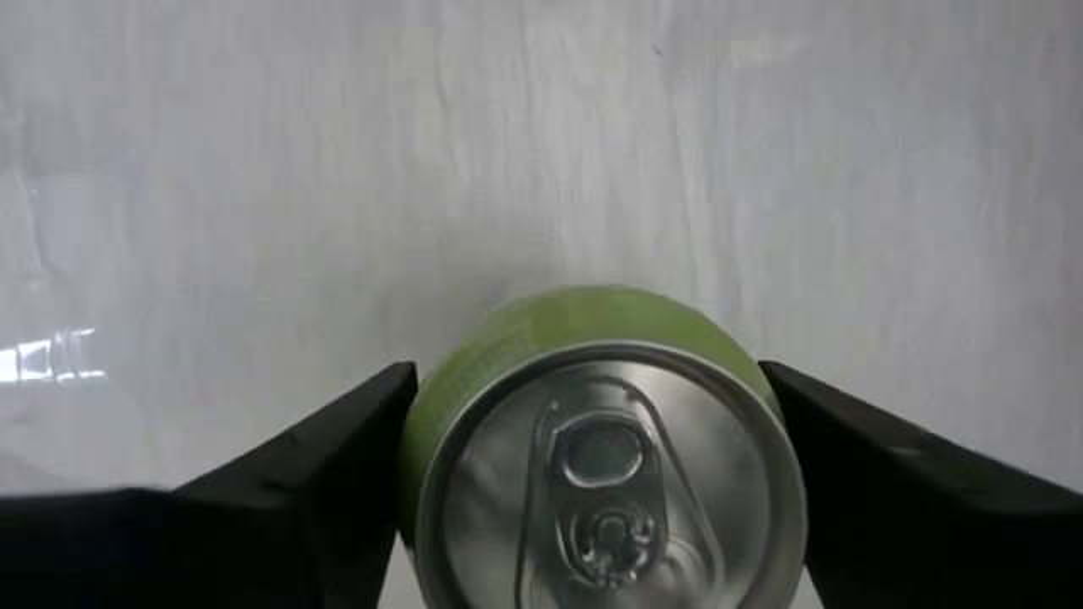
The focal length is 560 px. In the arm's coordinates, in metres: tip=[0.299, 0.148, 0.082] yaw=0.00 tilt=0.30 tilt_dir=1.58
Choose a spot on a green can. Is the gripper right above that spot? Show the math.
Green can: at (596, 444)
Spot straight below the gripper: (595, 399)
Offset right in the picture: about -0.002 m
Offset up in the picture: about 0.000 m
Picture right, in the arm's axes = (cos(yaw), sin(yaw)) = (cos(0.00), sin(0.00)) = (1.000, 0.000)
Picture up, in the arm's axes = (-sin(yaw), cos(yaw)) = (0.000, 1.000)
Move = offset right * picture right + offset up * picture up = -0.002 * (1.000, 0.000) + 0.000 * (0.000, 1.000) = (-0.002, 0.000) m
Goal = tip + move = (0.299, 0.148) + (-0.002, 0.000) = (0.297, 0.148) m
Distance to move = sqrt((-0.002)^2 + 0.000^2) = 0.002 m
Lined up (within 0.02 m)? 0.002 < 0.02, so yes
